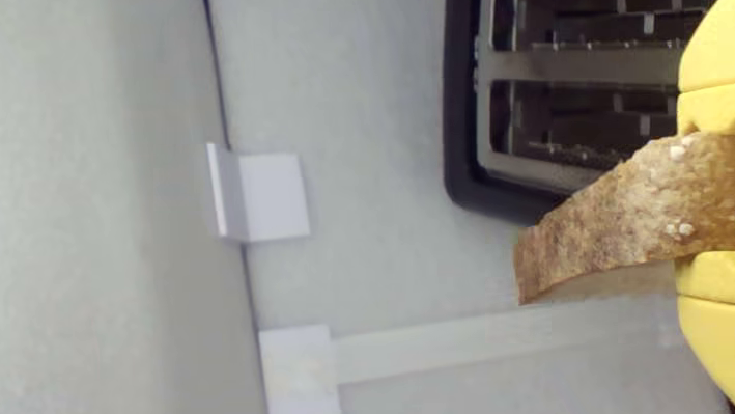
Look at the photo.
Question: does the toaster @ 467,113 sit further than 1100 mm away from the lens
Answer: no

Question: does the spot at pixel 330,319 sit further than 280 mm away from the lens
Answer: yes

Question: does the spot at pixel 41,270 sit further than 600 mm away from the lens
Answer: no

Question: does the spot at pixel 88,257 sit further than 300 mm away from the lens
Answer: yes

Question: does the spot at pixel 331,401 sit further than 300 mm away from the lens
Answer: yes

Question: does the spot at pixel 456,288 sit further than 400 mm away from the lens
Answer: yes

